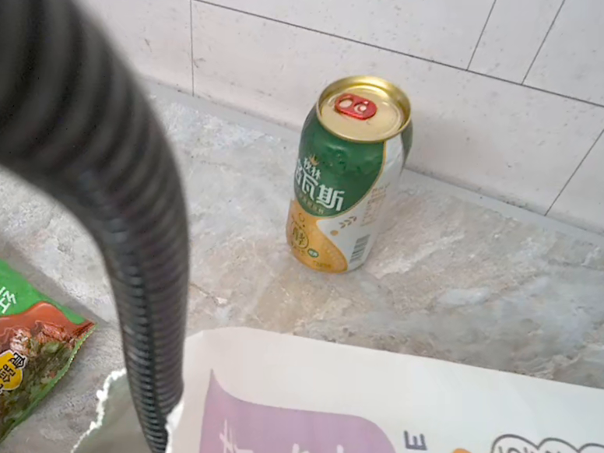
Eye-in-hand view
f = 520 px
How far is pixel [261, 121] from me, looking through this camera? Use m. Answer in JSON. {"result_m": 0.517}
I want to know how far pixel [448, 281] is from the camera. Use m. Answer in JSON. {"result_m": 0.425}
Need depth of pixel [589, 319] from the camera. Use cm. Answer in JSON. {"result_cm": 41.8}
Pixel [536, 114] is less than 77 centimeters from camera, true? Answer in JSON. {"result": true}
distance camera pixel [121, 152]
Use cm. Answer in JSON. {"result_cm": 4.9}
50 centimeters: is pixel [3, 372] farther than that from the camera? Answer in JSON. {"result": false}
